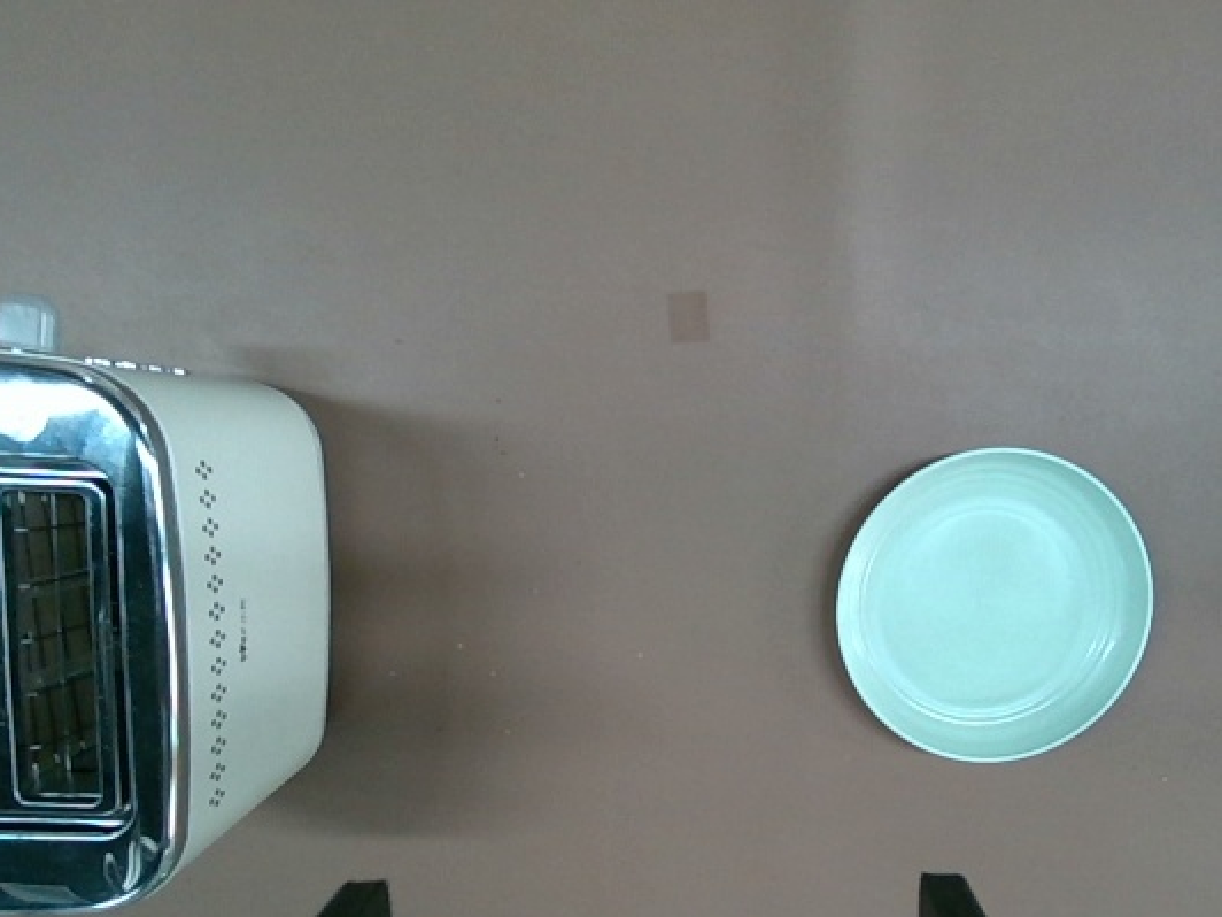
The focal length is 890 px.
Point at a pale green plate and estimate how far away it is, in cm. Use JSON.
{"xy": [998, 580], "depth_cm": 56.4}
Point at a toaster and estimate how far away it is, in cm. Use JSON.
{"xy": [150, 504], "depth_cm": 37.2}
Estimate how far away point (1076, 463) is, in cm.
56.2
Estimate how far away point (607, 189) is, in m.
0.53
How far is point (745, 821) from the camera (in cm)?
59.0
